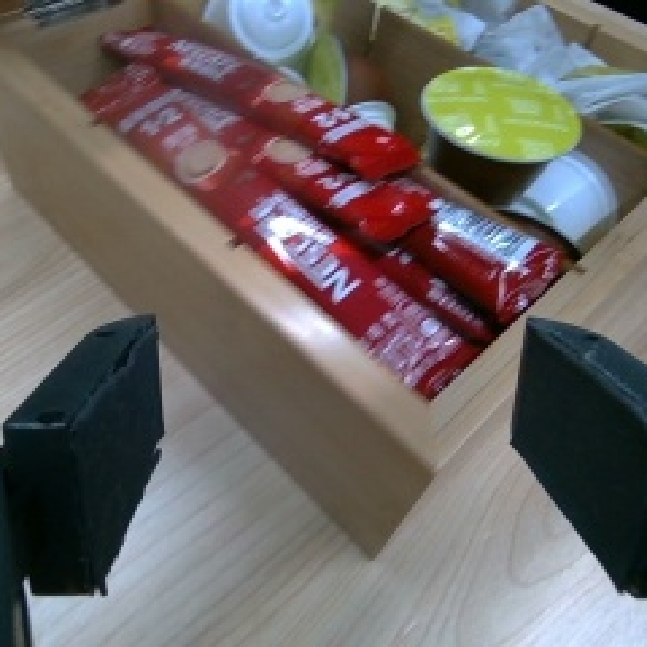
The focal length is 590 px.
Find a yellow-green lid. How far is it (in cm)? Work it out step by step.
Position in the image: (494, 111)
Endpoints: (424, 114), (575, 114)
Apparent size = 575 - 424 = 151 px
Physical size ~ 5.3 cm
Depth = focal length * physical size / apparent size = 590 * 5.3 / 151 = 20.7 cm
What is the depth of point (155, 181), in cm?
17.3
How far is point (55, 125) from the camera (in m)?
0.188
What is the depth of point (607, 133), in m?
0.208
